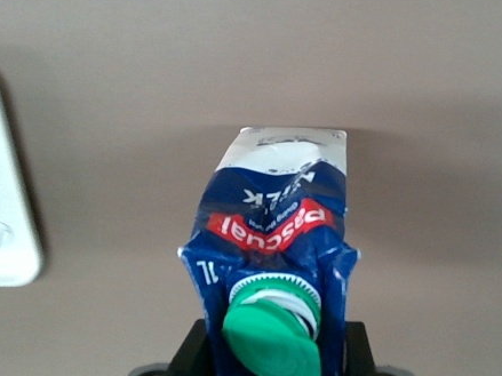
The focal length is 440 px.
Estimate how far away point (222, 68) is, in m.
0.36
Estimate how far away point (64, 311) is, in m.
0.44
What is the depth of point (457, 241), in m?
0.40
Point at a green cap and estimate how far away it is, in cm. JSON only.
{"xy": [264, 333], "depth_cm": 13.8}
